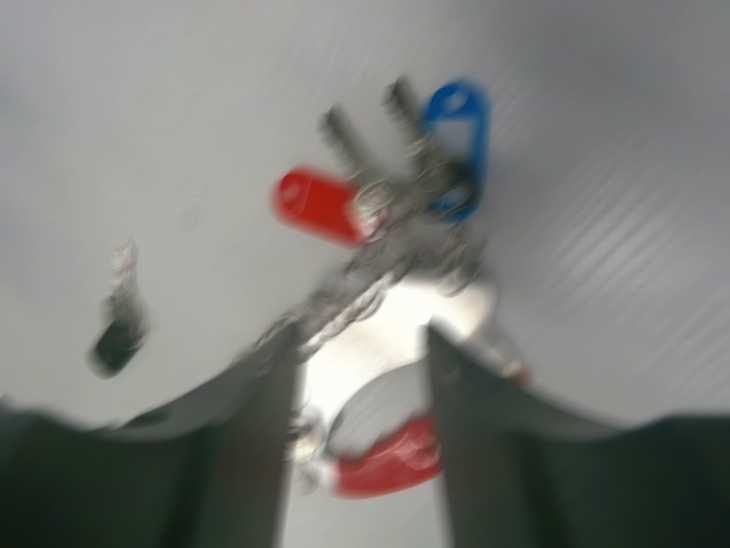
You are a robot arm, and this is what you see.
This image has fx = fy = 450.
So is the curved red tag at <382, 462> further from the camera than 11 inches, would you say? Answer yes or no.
No.

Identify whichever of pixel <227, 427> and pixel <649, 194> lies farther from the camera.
Pixel <649, 194>.

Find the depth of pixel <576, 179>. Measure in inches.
Roughly 6.1 inches.

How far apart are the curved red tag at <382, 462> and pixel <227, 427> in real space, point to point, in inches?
Roughly 6.6 inches.

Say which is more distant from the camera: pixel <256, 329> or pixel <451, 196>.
Pixel <256, 329>.

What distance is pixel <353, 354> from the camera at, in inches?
Roughly 8.2 inches.

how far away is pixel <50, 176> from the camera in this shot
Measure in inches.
Roughly 9.2 inches.

